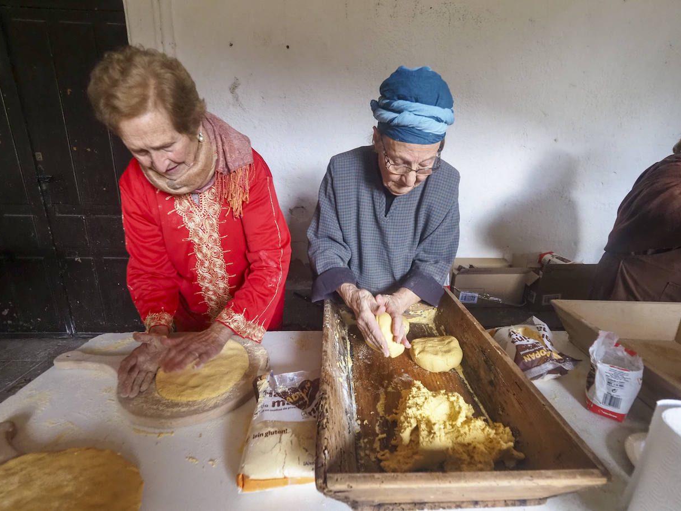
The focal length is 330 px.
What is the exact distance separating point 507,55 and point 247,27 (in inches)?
75.9

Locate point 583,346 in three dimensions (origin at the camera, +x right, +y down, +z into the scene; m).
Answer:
(0.94, 0.35, 1.26)

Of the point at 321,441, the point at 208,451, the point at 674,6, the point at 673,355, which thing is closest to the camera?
the point at 321,441

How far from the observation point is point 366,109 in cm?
258

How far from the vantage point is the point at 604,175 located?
2.88 metres

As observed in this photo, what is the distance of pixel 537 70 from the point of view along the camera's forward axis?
8.33 ft

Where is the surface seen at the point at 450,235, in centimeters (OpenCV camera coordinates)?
(54, -10, 161)

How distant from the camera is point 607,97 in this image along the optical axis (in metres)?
2.64

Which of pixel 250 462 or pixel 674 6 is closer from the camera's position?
pixel 250 462

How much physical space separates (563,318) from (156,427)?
149cm

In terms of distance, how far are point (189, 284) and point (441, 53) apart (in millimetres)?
2368

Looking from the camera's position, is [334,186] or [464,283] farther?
[464,283]

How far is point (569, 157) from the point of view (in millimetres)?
2804

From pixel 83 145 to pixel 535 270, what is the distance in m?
3.86

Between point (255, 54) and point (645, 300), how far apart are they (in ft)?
9.57

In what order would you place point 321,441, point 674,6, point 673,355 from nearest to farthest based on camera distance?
1. point 321,441
2. point 673,355
3. point 674,6

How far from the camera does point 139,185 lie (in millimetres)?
1369

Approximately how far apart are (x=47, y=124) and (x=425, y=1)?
9.72 ft

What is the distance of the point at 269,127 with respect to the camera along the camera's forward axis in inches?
102

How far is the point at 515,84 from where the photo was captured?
2573 millimetres

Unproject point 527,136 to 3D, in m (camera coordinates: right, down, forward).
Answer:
(1.57, -1.00, 2.73)

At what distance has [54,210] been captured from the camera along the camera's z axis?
9.31 ft

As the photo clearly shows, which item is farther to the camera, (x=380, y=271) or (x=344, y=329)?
(x=380, y=271)
